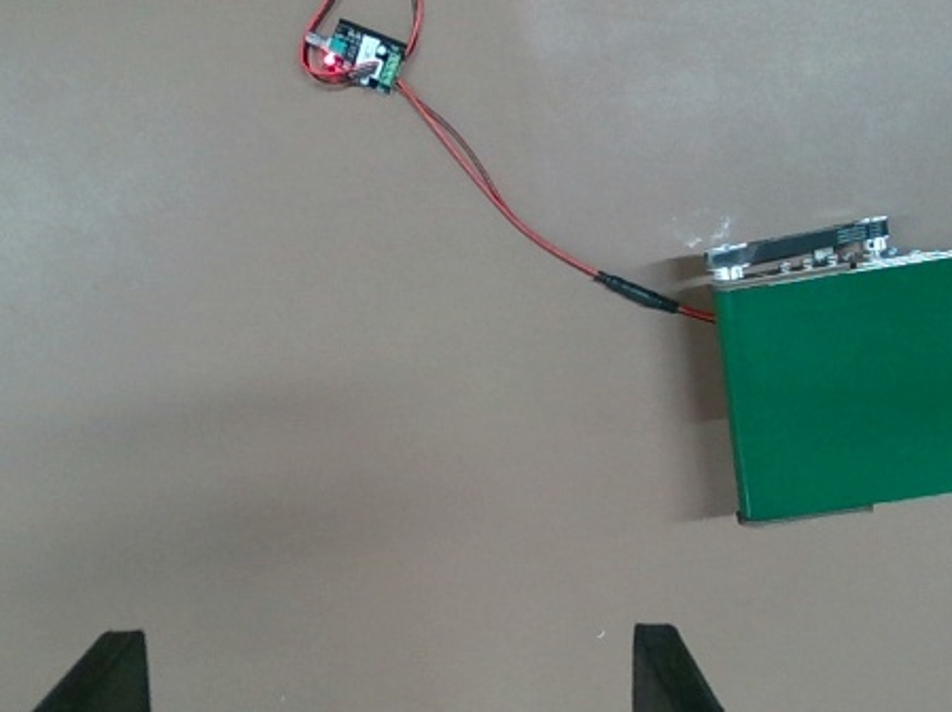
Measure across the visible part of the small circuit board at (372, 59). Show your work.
Actual span ≈ 5.1 cm
Edges: (328, 40), (398, 71)
Span in the image = √((398 − 328)² + (71 − 40)²) = 77 px
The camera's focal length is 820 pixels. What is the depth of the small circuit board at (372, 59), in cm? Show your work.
Depth = focal length × actual span / span in the image = 820 × 5.1 / 77 = 54.3 cm
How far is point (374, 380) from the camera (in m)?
0.589
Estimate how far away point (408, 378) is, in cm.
58.8
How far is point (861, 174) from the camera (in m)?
0.552
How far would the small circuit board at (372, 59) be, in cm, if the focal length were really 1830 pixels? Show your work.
Depth = focal length × actual span / span in the image = 1830 × 5.1 / 77 = 121.2 cm
